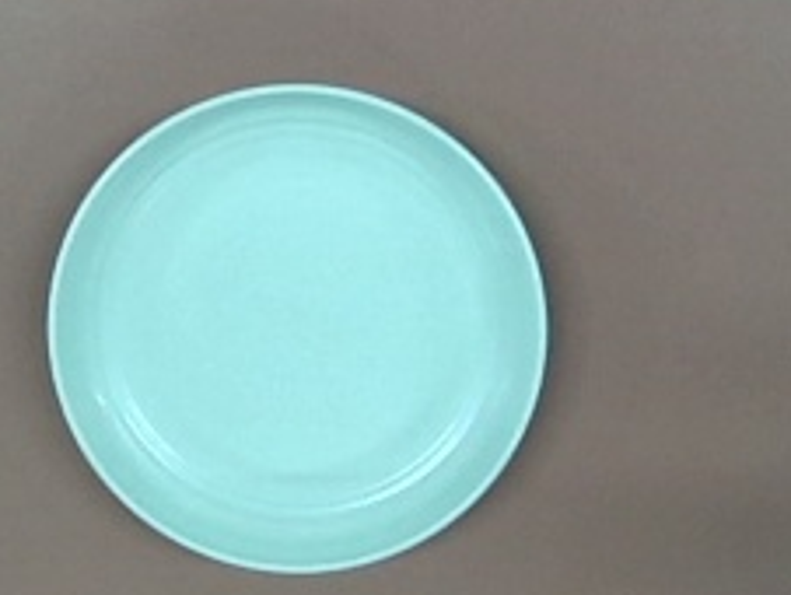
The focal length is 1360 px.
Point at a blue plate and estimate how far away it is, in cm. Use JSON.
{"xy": [299, 281], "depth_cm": 55.8}
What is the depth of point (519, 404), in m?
0.55
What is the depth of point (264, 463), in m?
0.57
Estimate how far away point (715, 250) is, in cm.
55.7
